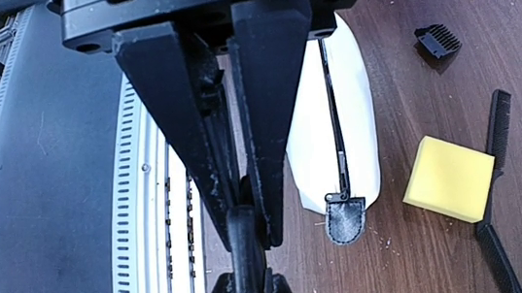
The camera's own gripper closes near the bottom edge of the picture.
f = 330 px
Relative to my gripper, is the yellow sponge block on the left or the right? Answer: right
